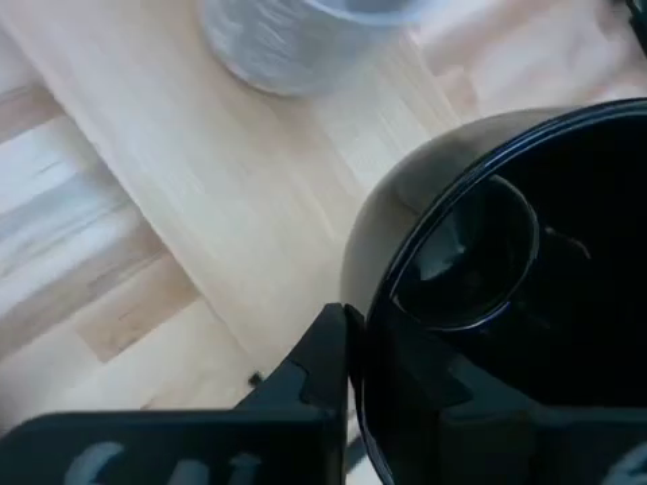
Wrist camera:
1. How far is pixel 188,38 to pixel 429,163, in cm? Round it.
19
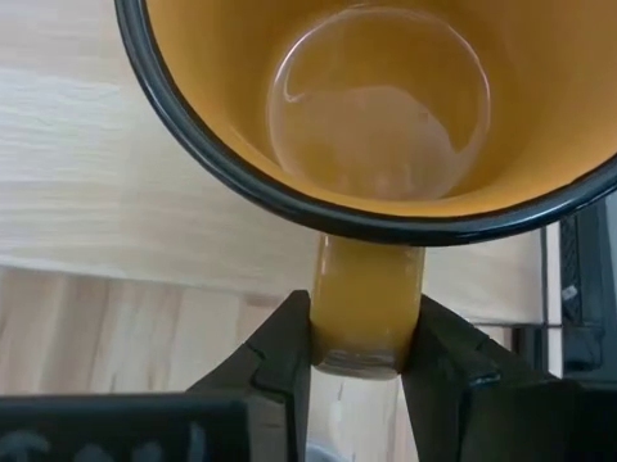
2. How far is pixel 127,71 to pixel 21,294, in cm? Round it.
21
